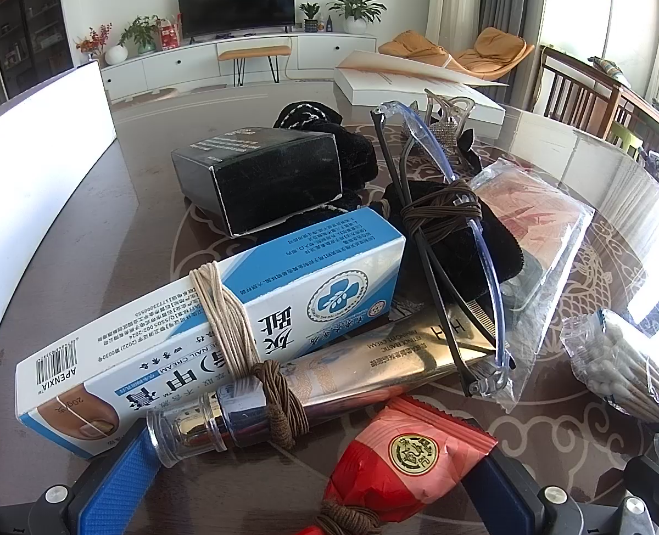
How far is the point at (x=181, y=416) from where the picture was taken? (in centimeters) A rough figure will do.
9 cm
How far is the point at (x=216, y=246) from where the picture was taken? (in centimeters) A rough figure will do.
18 cm
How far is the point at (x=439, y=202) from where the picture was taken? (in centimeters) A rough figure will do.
12 cm
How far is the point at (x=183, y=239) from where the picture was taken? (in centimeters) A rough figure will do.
18 cm
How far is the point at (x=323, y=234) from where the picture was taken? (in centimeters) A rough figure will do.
12 cm
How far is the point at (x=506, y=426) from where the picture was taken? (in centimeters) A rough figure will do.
11 cm
